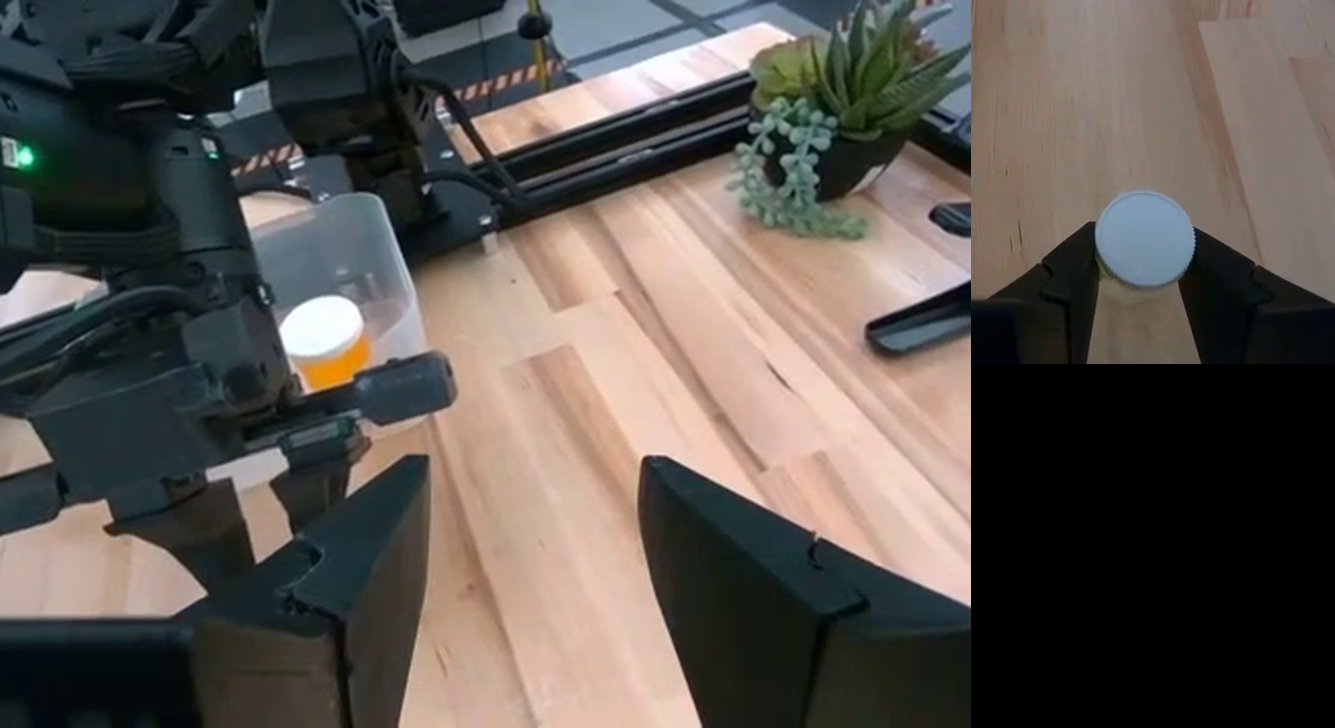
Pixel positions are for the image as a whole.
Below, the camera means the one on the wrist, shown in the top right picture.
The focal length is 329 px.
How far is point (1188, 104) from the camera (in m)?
0.178
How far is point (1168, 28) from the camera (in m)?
0.200
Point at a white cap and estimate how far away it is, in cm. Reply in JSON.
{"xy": [1145, 239], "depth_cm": 8.4}
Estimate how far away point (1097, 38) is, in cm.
19.7
